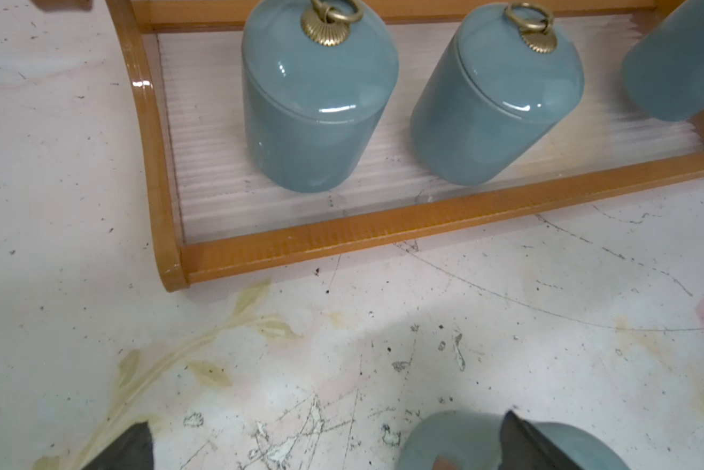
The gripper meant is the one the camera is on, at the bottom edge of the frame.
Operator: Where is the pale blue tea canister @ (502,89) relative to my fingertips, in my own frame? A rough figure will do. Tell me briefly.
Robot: Travel 9 centimeters right, 7 centimeters up and 13 centimeters forward.
